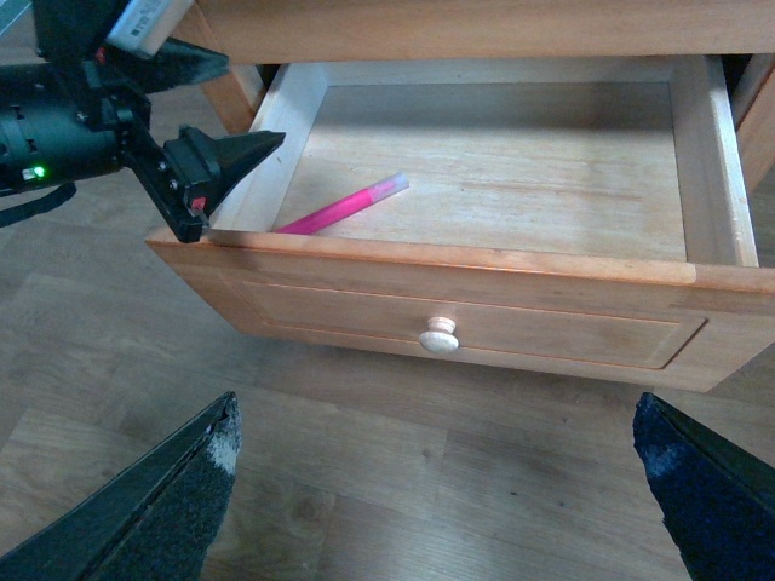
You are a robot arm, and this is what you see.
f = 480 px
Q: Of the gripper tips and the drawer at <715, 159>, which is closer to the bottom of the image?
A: The gripper tips.
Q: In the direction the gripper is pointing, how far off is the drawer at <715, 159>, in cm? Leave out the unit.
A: 23.5
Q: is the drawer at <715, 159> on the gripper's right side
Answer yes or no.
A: Yes.
